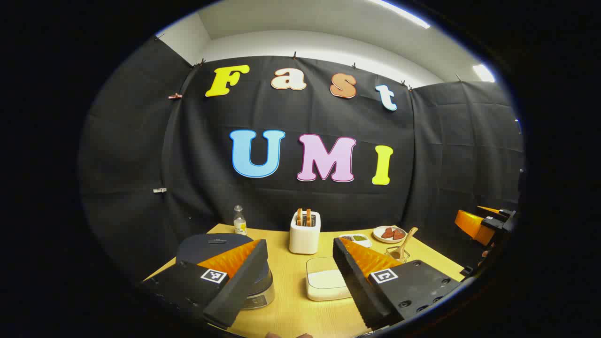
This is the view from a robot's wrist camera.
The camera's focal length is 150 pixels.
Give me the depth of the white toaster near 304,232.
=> approximately 22.0 in
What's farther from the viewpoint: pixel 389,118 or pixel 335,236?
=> pixel 389,118
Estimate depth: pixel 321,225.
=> approximately 34.1 in
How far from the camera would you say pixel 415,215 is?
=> approximately 27.7 in
